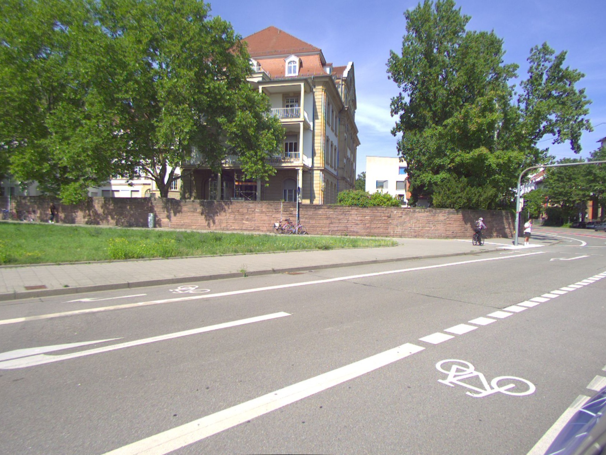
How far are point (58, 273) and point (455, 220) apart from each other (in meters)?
28.0

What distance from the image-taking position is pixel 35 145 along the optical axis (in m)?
31.9

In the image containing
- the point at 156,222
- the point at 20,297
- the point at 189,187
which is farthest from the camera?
the point at 189,187

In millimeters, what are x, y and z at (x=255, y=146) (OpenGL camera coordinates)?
(-3680, 5996, -28793)

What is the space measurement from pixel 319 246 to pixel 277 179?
83.6 feet

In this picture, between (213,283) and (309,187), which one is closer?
(213,283)

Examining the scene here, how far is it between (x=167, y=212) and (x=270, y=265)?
68.7ft

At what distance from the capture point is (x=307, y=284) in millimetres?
8878

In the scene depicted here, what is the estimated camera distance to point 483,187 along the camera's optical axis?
2929 cm

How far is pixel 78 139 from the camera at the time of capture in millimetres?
24705

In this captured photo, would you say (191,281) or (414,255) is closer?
(191,281)

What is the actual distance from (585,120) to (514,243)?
990 centimetres

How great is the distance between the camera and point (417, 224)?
28.9 meters

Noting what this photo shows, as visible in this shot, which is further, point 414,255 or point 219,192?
point 219,192

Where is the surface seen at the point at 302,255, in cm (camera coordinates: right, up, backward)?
(-4, -99, -1376)

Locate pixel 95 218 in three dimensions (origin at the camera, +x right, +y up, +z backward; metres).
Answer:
(-17.84, 0.76, -31.68)

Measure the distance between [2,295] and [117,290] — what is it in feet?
6.26

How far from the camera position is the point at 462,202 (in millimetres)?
30006

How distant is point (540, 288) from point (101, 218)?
32063 millimetres

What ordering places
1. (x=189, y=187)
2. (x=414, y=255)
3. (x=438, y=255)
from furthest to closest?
(x=189, y=187) → (x=438, y=255) → (x=414, y=255)

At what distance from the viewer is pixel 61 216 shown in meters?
33.0

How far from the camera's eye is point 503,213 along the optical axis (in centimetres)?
3348

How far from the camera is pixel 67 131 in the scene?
1031 inches
